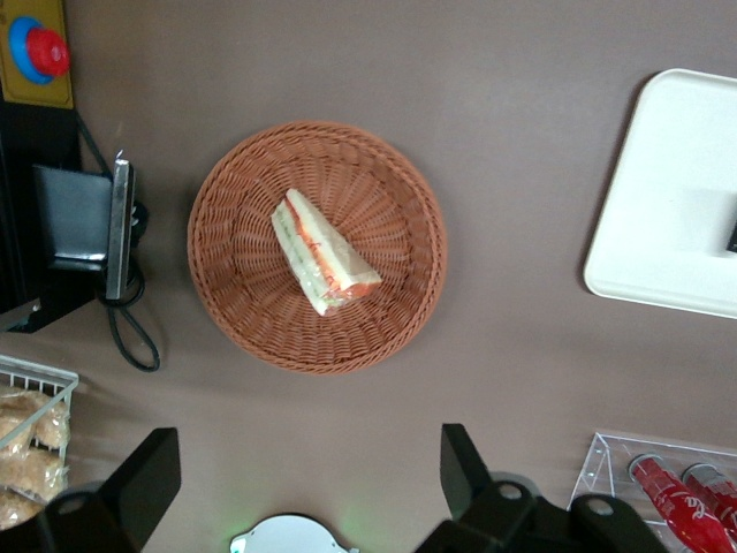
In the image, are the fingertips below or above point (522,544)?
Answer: above
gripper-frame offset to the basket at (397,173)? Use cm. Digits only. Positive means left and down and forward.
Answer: -4.2, -11.4, 33.2
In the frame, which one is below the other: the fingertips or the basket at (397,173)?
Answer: the fingertips
